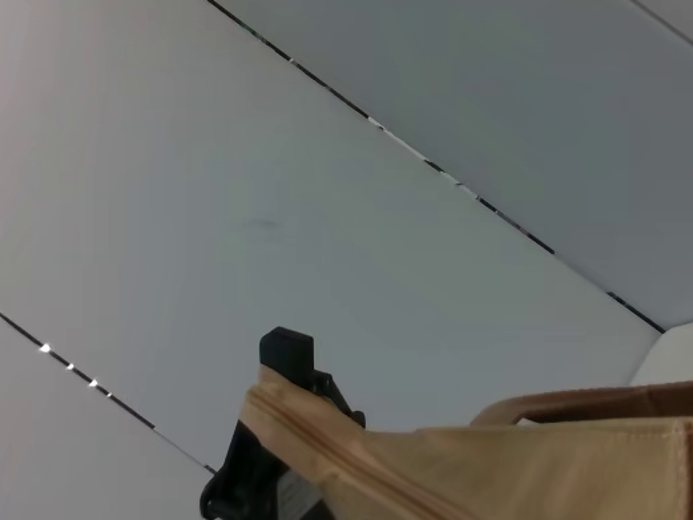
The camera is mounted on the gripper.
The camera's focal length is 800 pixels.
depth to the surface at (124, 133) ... 0.847 m
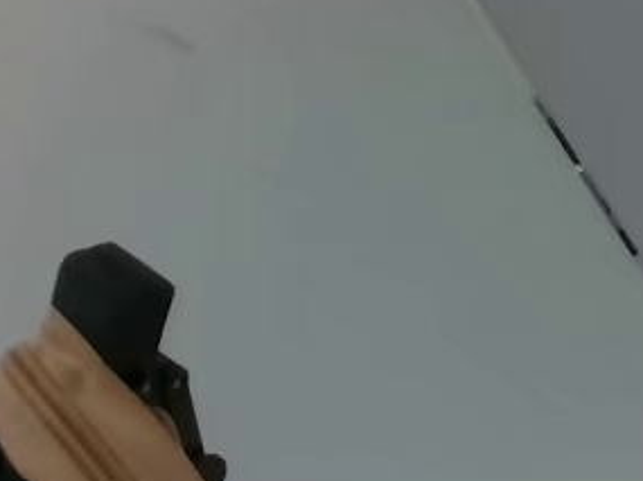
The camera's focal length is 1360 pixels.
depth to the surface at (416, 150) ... 0.799 m
